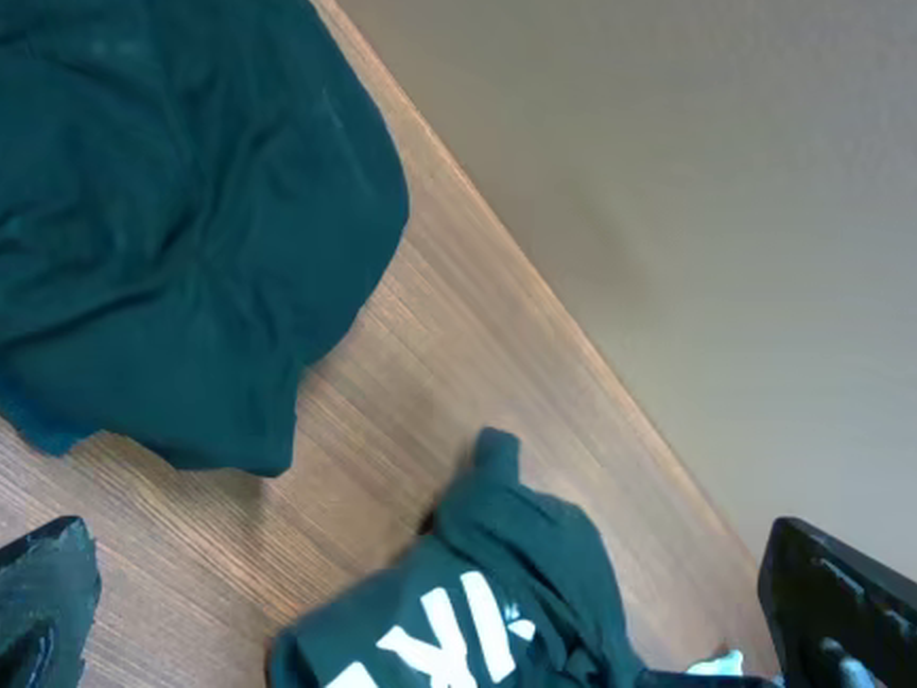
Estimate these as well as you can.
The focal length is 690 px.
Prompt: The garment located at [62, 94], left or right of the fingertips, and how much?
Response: Just about 0.158 m left.

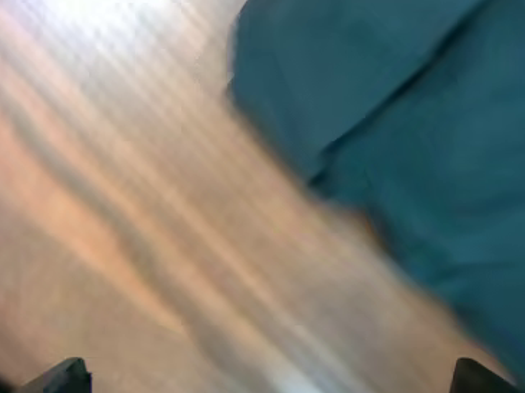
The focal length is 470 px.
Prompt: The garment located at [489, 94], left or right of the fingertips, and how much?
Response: Just about 0.125 m right.

